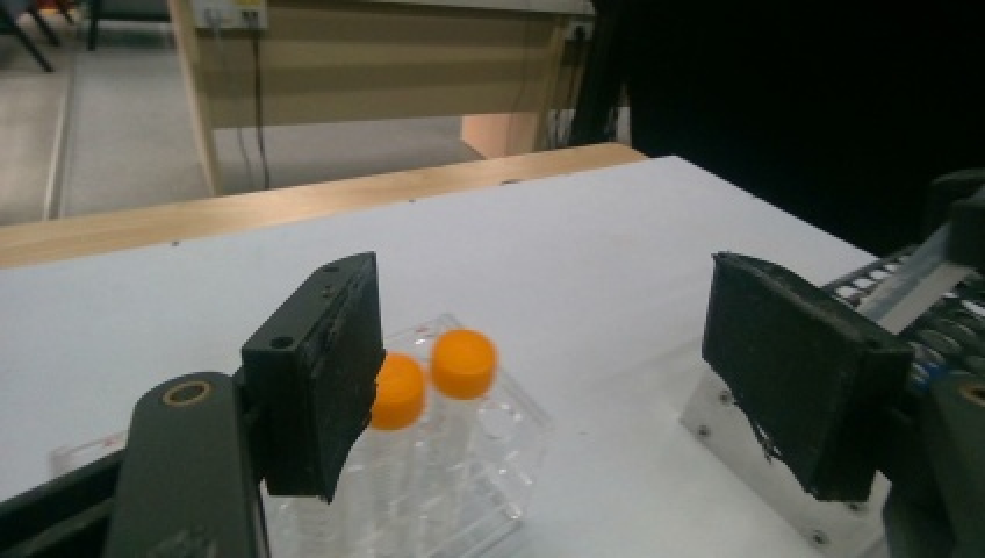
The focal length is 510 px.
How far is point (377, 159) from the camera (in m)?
2.142
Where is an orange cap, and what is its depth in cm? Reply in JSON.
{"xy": [463, 354], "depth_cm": 15.4}
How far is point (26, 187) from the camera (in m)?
1.678
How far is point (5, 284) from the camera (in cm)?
32.0
